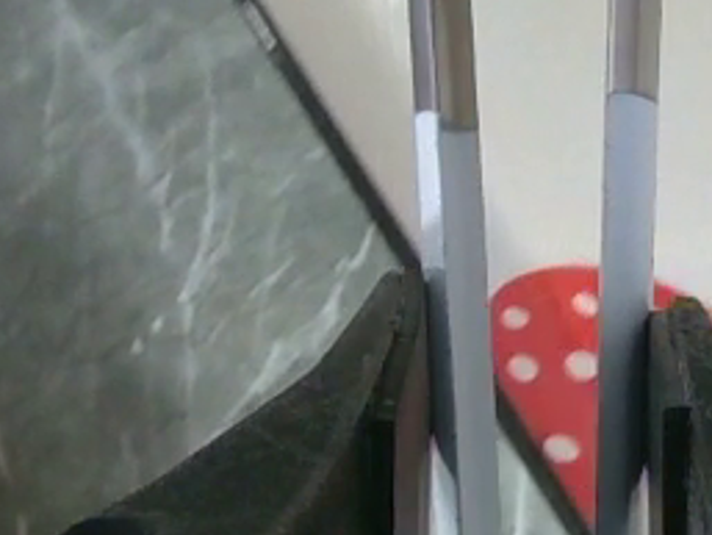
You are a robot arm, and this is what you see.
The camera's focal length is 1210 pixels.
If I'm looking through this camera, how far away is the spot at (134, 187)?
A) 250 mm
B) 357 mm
B

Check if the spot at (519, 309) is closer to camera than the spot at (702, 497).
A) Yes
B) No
B

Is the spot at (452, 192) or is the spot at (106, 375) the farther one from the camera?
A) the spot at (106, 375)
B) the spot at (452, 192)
A

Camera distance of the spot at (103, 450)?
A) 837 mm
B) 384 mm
B

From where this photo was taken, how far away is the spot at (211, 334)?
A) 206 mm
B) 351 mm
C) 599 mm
B

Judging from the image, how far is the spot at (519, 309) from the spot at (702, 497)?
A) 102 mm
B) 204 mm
B

